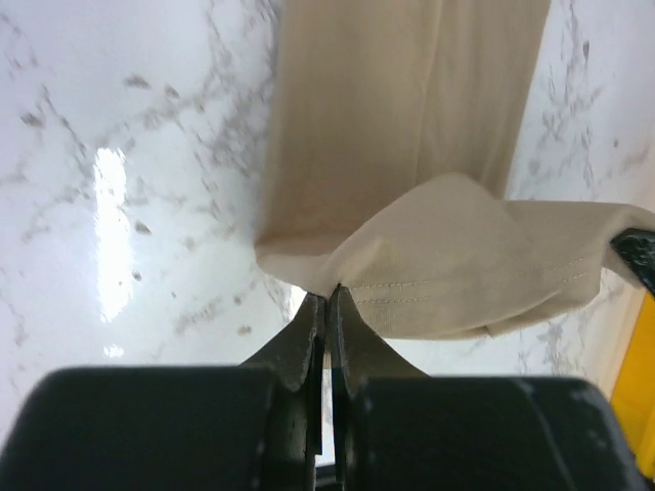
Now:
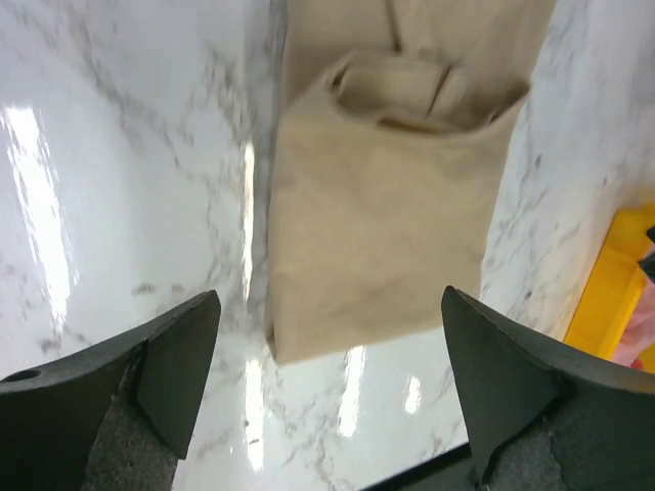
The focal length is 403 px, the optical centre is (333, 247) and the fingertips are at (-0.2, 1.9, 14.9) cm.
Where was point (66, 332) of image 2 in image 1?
[51, 110]
